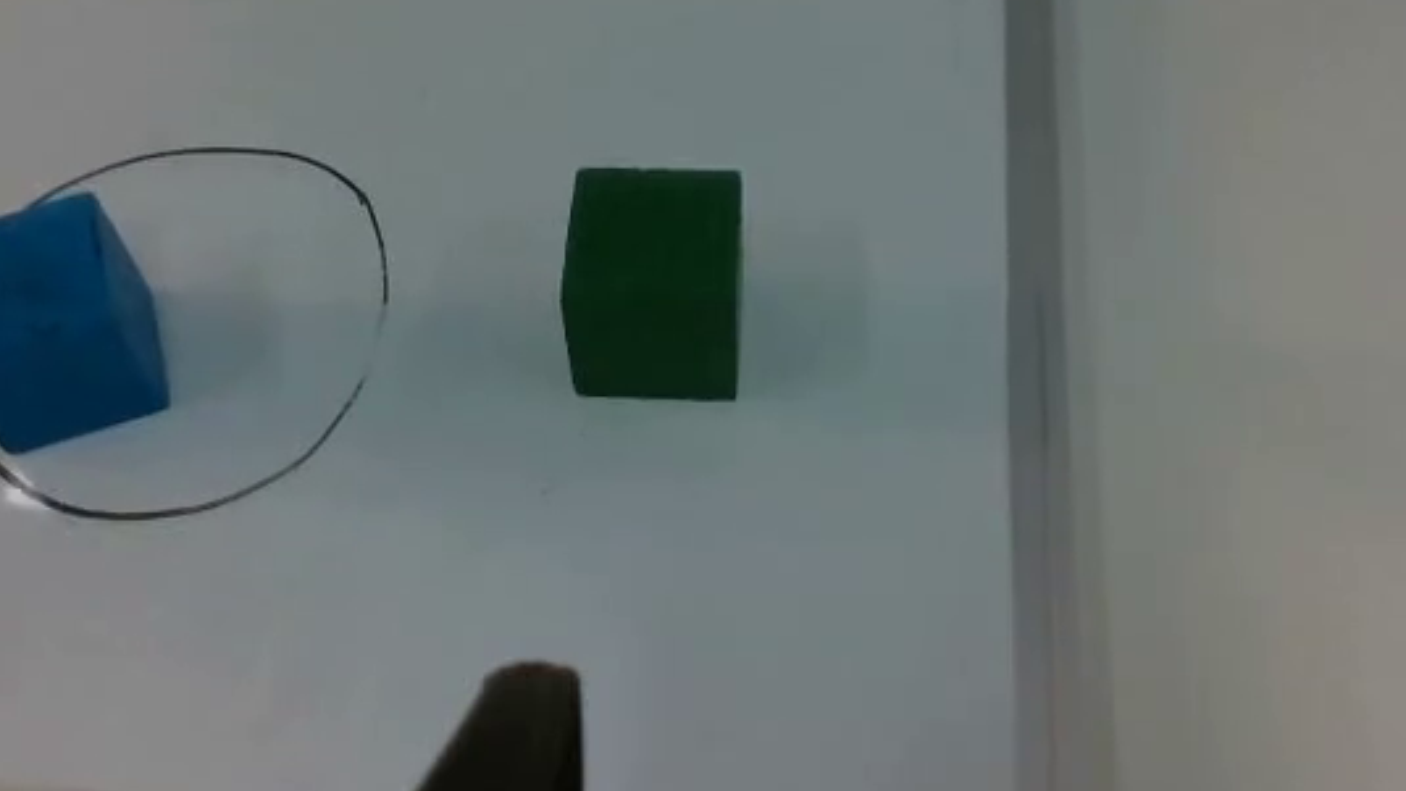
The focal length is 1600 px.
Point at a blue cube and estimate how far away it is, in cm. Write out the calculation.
Position in the image: (45, 321)
Opposite edges: (8, 213), (77, 437)
Apparent size = sqrt((77 - 8)**2 + (437 - 213)**2) = 234 px
Real size ~ 6.8 cm
Depth = focal length * real size / apparent size = 1600 * 6.8 / 234 = 46.5 cm
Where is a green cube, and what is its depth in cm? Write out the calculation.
Position in the image: (658, 282)
Opposite edges: (651, 169), (651, 398)
Apparent size = 398 - 169 = 229 px
Real size ~ 6.7 cm
Depth = focal length * real size / apparent size = 1600 * 6.7 / 229 = 46.8 cm
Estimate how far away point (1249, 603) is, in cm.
42.3
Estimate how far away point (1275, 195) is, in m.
0.50
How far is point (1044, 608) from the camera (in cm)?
42.4
